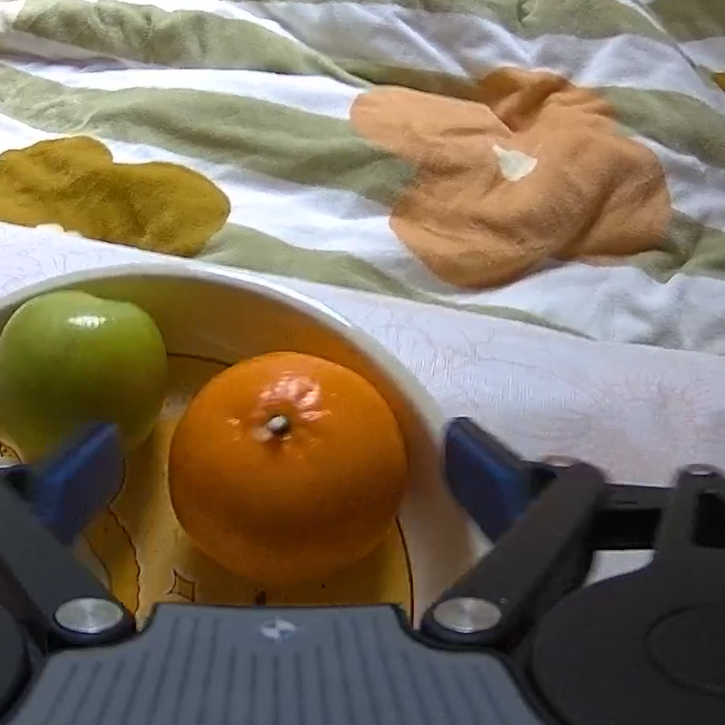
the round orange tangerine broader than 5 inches no
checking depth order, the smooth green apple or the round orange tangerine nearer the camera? The round orange tangerine.
